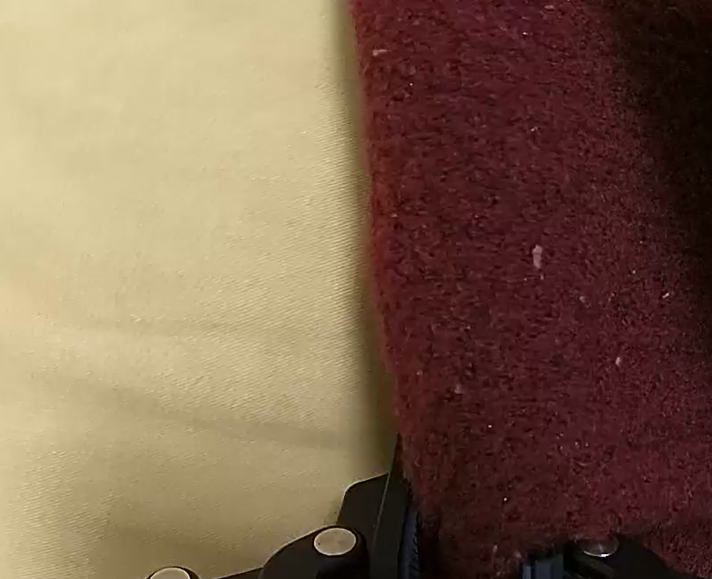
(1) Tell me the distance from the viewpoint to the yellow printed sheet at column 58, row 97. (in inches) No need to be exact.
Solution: 5 in
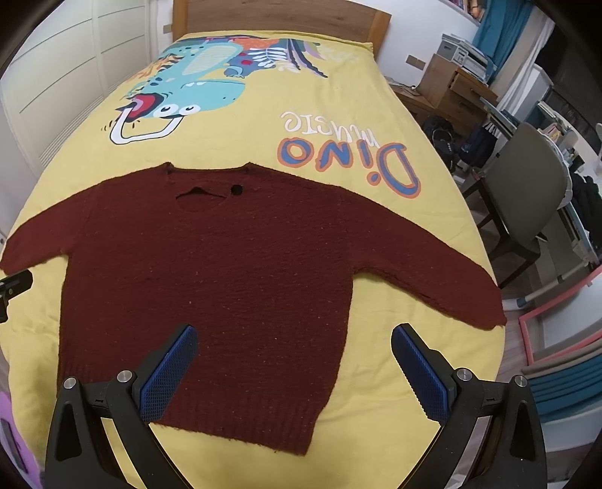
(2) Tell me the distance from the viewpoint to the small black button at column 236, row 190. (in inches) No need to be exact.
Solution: 15 in
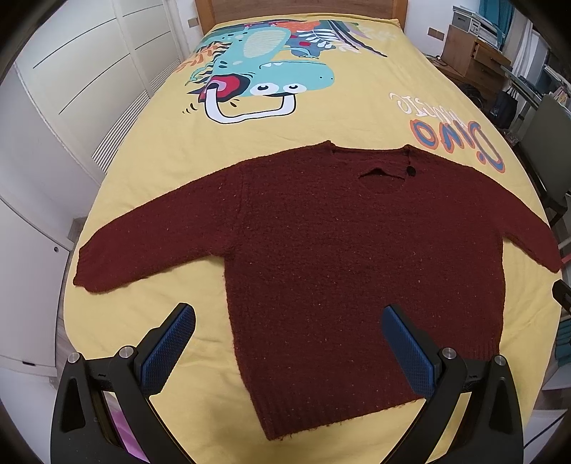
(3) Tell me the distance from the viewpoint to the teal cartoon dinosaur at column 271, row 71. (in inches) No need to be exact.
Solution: 24 in
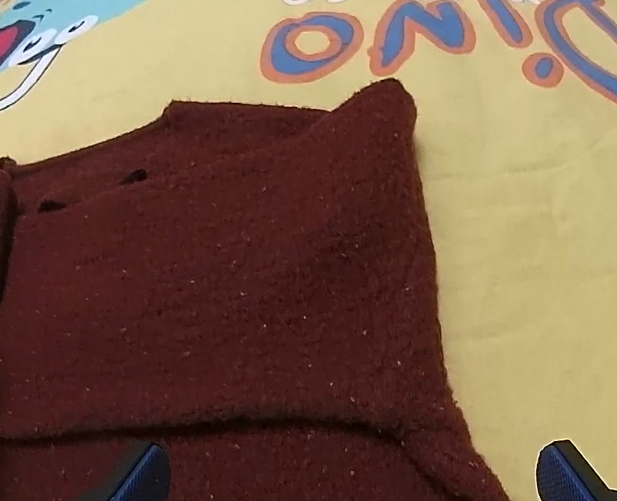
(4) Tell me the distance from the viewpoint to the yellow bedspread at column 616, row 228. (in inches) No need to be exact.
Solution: 8 in
